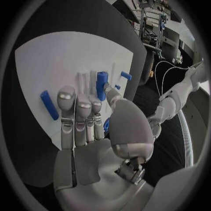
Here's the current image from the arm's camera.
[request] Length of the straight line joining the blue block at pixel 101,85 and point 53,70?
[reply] Looks like 3.9 inches.
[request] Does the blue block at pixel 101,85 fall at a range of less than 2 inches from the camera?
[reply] no
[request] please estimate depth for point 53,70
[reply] It's 2.8 inches away.
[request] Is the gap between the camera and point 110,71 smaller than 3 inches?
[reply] no
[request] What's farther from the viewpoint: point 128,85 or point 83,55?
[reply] It's point 128,85.
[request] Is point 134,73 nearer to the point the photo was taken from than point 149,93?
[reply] yes
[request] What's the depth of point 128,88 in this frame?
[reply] Somewhere near 15.0 inches.
